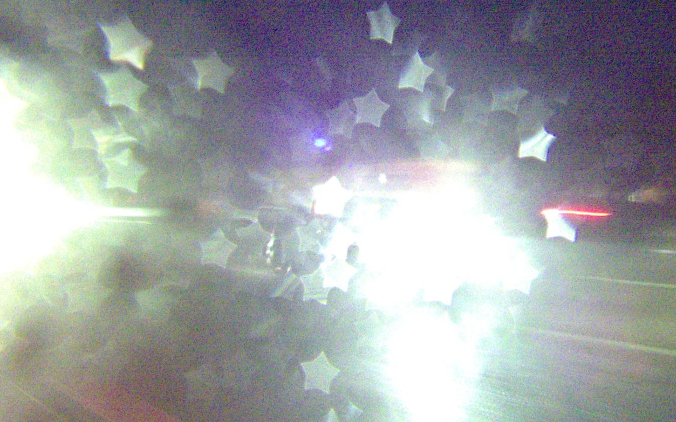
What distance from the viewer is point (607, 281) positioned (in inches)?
333

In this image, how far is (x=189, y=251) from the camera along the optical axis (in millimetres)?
14818

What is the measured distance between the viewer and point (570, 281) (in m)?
8.65

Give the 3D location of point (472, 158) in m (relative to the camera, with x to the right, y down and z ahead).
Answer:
(7.56, -2.85, 29.65)

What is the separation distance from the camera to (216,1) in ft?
4.53

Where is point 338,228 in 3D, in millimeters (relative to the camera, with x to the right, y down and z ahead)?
(14, 284, 9331)

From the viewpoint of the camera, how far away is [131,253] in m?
14.9

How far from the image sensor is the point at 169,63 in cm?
128

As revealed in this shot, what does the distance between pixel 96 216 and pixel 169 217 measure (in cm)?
880

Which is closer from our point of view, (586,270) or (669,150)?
(586,270)

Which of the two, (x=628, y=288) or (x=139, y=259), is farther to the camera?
(x=139, y=259)

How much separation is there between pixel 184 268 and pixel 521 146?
37.2 m

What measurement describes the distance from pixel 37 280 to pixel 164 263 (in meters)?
2.45

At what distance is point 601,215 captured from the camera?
52.2ft

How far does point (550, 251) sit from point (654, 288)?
4.51 meters

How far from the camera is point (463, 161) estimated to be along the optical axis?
1187 inches

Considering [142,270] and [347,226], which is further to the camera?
[142,270]

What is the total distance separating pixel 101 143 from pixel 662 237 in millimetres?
13606

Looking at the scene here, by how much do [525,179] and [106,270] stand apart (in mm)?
38751

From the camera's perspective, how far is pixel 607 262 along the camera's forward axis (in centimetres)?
1021

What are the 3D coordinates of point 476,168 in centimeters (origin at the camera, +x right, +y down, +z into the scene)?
(774, -230, 2955)

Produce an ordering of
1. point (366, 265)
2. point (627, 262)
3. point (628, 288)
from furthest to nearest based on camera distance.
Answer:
point (627, 262), point (366, 265), point (628, 288)

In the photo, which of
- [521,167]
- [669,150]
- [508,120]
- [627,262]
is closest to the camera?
[627,262]
